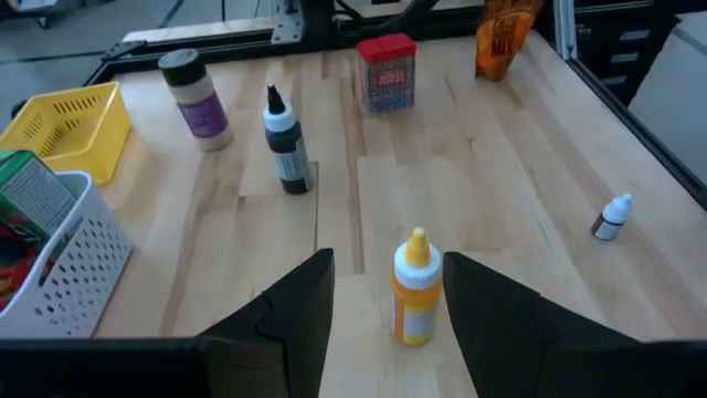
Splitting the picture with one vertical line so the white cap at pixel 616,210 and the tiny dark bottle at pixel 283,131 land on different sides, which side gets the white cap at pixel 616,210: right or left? Right
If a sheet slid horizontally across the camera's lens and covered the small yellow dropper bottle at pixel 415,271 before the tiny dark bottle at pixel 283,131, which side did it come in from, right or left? Right
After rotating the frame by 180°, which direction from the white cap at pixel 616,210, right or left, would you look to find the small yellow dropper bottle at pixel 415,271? Right
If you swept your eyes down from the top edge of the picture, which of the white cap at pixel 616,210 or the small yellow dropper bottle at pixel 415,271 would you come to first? The white cap
